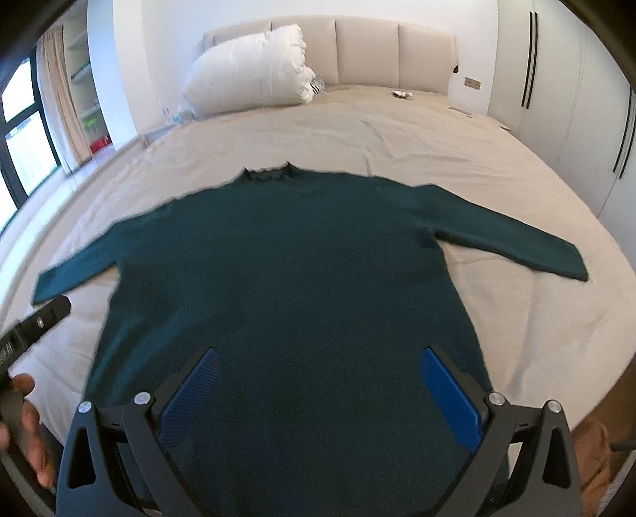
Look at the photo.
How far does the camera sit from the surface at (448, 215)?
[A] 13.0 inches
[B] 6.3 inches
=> A
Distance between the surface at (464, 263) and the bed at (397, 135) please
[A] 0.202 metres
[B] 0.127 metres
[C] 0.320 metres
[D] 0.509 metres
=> D
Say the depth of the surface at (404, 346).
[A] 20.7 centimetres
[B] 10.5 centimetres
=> A
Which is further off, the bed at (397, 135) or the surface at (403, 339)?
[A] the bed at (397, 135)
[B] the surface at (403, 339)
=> A
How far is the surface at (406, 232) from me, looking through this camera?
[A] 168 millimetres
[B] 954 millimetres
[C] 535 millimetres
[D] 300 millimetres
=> D
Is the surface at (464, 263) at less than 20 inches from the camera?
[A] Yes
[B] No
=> A
